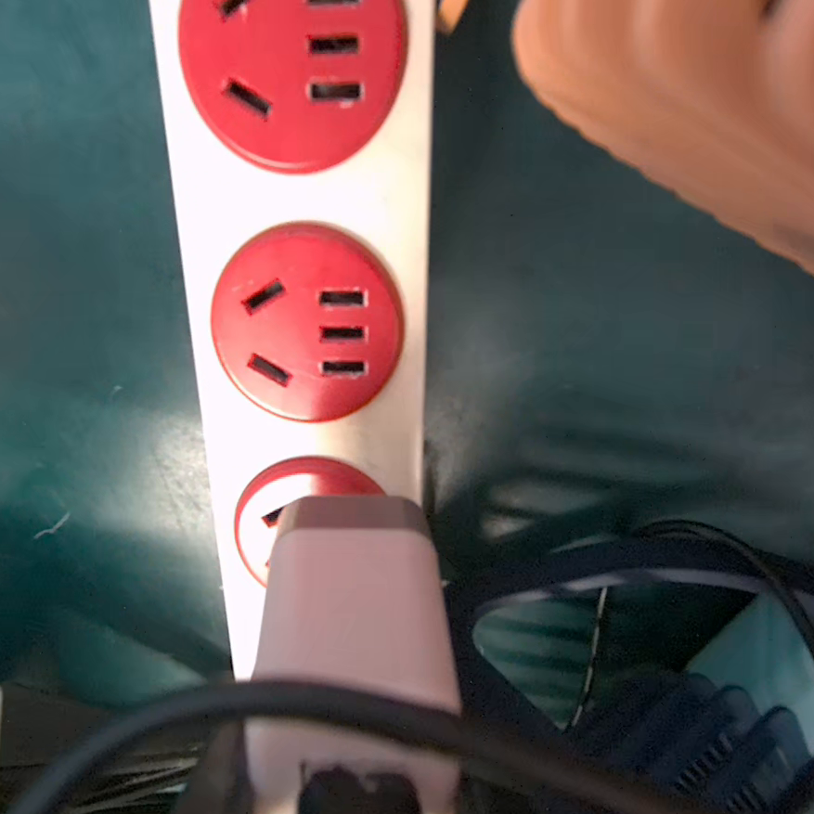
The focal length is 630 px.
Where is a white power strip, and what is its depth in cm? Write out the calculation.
Location: (237, 198)
Endpoints: (184, 276), (427, 276)
Span in pixels = 427 - 184 = 243 px
True span ≈ 4.3 cm
Distance = focal length × true span / span in pixels = 630 × 4.3 / 243 = 11.1 cm
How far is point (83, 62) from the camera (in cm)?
12.9
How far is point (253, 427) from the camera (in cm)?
12.1
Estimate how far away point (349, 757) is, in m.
0.078
